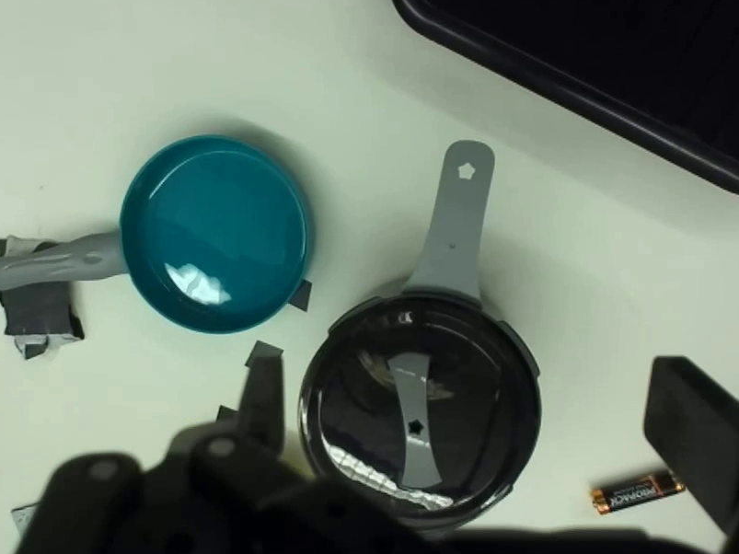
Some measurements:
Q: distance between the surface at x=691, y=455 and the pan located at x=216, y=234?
12.3 inches
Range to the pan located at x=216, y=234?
15.9 inches
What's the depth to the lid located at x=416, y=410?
12.0 inches
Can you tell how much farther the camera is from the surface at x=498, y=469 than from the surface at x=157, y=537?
8.2 inches
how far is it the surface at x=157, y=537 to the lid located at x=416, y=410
8.1 inches
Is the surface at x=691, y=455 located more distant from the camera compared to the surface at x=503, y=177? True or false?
false
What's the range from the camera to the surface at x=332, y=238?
15.8 inches
